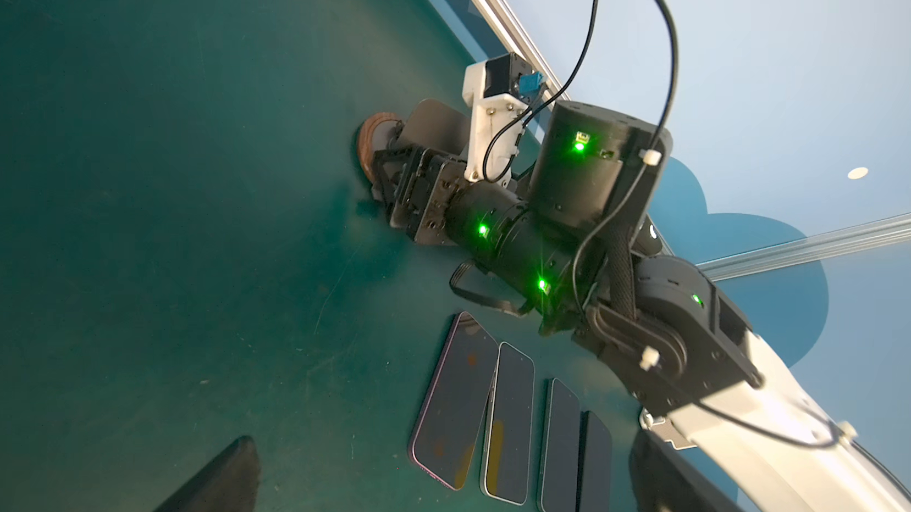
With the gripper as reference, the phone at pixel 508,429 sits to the right.
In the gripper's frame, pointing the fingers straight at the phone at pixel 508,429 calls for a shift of 6.7 centimeters to the right and 27.0 centimeters down.
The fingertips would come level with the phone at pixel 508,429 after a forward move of 19.3 centimeters.
